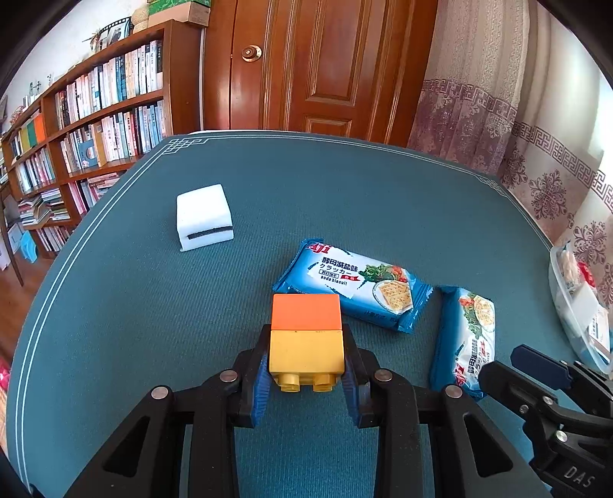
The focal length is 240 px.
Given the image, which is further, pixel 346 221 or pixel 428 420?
pixel 346 221

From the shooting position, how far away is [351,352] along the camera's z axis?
0.308ft

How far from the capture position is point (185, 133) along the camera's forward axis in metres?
0.67

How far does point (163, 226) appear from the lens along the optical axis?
0.20 m

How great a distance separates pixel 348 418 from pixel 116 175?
114.9cm

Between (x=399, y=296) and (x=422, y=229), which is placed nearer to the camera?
(x=399, y=296)

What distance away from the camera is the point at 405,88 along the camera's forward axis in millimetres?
661

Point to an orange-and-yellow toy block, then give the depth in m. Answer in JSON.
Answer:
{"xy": [307, 312], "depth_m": 0.106}

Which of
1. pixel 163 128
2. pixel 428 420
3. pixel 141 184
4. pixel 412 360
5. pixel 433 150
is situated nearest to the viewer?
pixel 428 420

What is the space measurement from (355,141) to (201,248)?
35.0 centimetres

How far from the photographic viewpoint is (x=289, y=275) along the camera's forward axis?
146 mm

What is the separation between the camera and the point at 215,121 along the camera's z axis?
0.77 metres

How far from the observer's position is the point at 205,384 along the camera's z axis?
2.87 inches

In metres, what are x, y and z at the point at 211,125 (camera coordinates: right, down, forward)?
(-0.401, -0.594, 0.781)

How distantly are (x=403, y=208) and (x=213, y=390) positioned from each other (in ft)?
0.85

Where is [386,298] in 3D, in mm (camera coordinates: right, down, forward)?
(49, 18, 142)

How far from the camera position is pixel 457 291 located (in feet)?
0.50

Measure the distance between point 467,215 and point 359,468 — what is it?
1.073 feet

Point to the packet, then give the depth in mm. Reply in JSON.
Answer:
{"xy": [466, 337], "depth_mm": 124}
